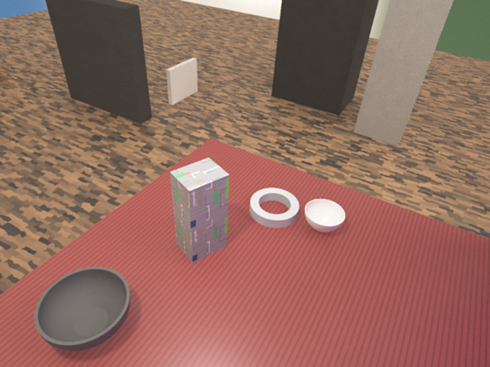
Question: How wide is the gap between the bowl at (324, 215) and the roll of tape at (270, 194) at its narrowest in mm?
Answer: 19 mm.

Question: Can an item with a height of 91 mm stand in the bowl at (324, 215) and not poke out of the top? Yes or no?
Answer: No.

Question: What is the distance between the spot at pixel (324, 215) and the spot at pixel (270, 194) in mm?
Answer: 136 mm.

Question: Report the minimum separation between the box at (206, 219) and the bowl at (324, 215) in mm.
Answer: 180 mm.

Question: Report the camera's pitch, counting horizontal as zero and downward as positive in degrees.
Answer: 38 deg.

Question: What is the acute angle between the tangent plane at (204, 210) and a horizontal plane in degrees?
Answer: 90 deg.

